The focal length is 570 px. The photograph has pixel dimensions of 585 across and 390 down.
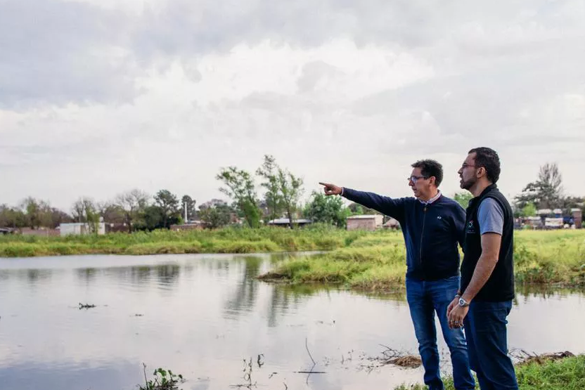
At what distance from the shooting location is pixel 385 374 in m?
6.24

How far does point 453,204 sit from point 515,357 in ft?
10.1

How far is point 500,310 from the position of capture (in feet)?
11.0

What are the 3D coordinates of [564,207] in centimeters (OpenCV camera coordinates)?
(3836, 182, 8034)

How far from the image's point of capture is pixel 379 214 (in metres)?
72.9

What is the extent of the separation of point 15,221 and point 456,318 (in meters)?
74.9

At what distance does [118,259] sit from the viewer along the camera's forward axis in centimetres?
2944

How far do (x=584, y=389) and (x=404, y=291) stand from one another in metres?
8.09

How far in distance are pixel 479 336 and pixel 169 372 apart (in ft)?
13.2

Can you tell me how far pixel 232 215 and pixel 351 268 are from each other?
204 ft

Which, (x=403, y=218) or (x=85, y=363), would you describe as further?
(x=85, y=363)

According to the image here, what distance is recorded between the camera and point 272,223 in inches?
2463

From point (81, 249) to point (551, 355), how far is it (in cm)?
3473

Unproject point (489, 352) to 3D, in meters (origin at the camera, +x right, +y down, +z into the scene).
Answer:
(1.16, 0.93, 3.31)

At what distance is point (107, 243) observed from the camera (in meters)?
38.8

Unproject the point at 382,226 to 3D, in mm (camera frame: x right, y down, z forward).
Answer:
(9721, 3450, 61423)

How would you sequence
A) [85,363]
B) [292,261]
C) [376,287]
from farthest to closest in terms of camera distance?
[292,261], [376,287], [85,363]

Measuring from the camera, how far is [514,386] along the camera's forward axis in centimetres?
329

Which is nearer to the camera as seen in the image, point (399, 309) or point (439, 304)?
point (439, 304)

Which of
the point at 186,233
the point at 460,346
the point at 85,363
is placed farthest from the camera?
the point at 186,233

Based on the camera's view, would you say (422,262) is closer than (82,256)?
Yes

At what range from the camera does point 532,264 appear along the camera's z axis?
564 inches

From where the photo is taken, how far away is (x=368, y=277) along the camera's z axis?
1394 centimetres
